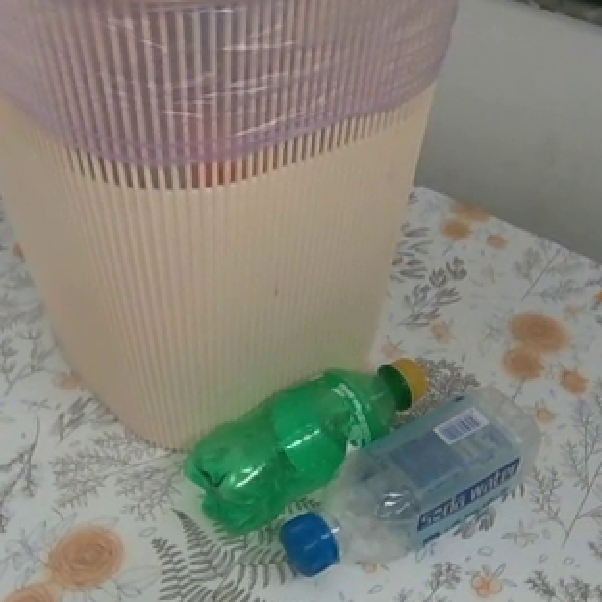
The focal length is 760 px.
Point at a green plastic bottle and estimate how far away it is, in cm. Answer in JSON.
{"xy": [279, 454], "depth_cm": 42.4}
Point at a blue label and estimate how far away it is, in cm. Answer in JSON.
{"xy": [501, 476], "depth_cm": 43.9}
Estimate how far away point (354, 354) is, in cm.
52.6
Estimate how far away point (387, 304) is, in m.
0.600
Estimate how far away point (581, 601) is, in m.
0.429
